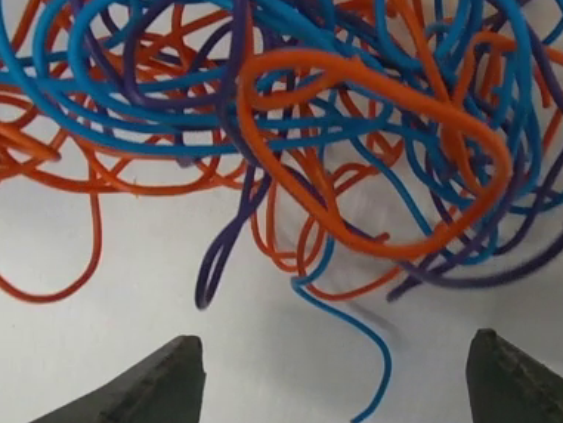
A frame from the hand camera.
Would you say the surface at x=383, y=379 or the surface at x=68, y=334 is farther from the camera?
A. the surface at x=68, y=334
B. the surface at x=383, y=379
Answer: A.
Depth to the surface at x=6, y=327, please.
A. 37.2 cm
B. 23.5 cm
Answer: B.
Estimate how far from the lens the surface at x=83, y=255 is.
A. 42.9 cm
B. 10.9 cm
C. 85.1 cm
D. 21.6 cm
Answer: D.
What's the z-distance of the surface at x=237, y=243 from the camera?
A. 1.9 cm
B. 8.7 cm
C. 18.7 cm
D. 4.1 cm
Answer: C.
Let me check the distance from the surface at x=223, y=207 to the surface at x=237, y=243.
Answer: 1.1 cm
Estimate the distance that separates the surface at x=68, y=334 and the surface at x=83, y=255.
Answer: 2.9 cm
